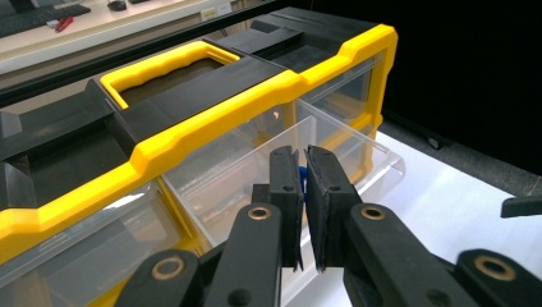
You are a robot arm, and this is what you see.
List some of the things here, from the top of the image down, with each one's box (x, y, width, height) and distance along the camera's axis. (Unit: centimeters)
1. black keyboard: [0, 4, 91, 33]; 124.3 cm
2. black and yellow toolbox: [0, 8, 401, 298]; 16.3 cm
3. red pen: [55, 17, 18, 15]; 119.2 cm

